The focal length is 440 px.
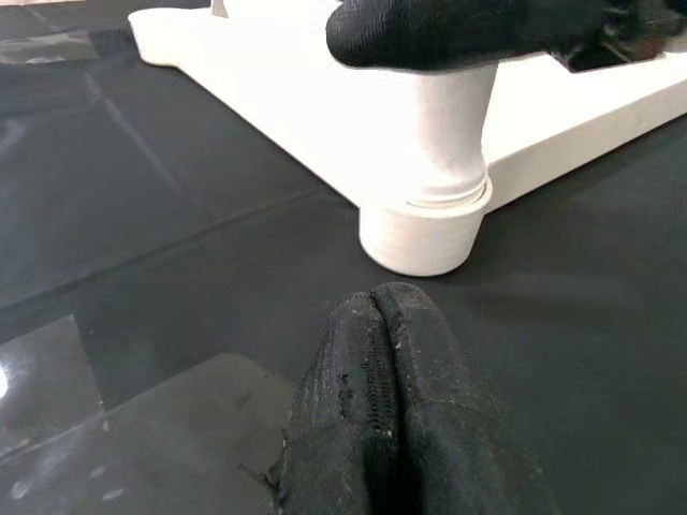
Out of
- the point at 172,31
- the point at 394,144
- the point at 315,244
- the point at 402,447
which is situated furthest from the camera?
the point at 172,31

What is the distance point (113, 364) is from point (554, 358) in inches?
6.31

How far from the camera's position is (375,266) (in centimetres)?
19.4

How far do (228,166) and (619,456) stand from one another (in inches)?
8.87

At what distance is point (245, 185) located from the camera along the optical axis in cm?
23.9

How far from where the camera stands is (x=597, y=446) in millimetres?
136

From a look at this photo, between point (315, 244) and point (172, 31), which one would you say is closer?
point (315, 244)

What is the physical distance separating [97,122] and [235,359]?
0.751ft

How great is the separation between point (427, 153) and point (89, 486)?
0.483ft

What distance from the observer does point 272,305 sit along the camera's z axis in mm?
176

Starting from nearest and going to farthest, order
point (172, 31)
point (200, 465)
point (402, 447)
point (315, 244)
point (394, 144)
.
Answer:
point (402, 447), point (200, 465), point (394, 144), point (315, 244), point (172, 31)

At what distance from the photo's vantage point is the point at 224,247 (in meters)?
0.201

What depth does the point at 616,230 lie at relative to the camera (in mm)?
220

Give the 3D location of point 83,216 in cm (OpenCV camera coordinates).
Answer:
(-13.3, -2.0, 21.6)

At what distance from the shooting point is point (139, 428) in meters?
0.136

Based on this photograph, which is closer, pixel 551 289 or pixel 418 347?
pixel 418 347

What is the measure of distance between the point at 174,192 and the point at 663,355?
235mm

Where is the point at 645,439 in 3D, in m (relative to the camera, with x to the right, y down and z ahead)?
(0.095, 0.058, 0.139)

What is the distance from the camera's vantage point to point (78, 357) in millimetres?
156

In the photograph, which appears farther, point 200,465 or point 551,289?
point 551,289

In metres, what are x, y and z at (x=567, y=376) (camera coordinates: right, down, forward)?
(0.079, 0.043, 0.156)

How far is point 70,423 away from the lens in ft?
0.451
